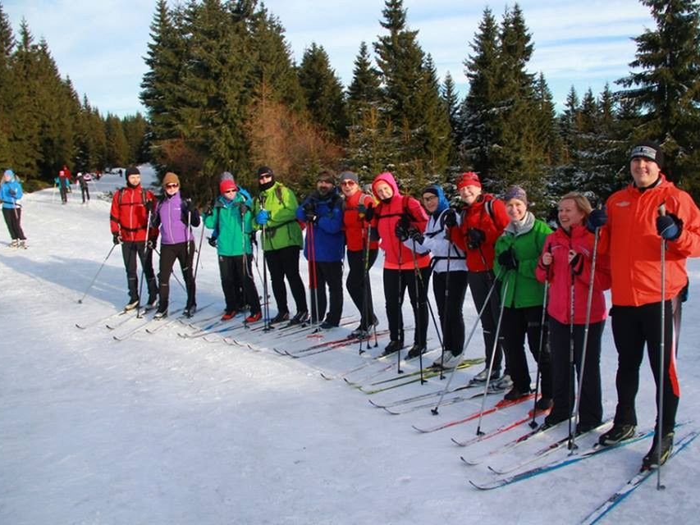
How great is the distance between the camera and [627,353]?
3936mm

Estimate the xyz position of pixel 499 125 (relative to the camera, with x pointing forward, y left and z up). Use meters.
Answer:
(31.48, -8.33, 7.66)

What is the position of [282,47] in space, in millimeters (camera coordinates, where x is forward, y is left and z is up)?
(45525, 5381, 17254)

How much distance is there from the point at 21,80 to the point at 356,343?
194ft

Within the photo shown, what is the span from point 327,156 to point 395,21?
31.2 feet

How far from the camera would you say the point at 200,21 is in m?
33.6

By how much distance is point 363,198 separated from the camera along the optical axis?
23.0ft

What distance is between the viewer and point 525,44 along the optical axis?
3670cm

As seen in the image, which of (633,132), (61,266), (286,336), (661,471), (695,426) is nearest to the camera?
(661,471)

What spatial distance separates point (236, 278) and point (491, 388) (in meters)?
4.67

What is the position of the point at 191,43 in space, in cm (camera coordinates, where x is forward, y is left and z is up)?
(3773, 1048, 1454)

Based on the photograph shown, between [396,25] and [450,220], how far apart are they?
104 ft

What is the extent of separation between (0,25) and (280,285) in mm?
72678

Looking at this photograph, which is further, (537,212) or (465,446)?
(537,212)

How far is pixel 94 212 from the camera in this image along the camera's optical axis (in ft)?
92.3

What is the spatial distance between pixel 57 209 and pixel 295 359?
2484 centimetres

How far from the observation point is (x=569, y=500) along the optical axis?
3373mm

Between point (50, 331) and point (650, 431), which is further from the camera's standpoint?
point (50, 331)

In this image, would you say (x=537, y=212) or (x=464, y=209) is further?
(x=537, y=212)

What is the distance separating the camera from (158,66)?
40.1 metres

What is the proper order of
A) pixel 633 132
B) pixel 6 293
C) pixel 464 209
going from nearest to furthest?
1. pixel 464 209
2. pixel 6 293
3. pixel 633 132

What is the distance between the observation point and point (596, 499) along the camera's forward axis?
3.38 m

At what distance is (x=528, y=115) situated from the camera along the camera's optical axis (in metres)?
32.6
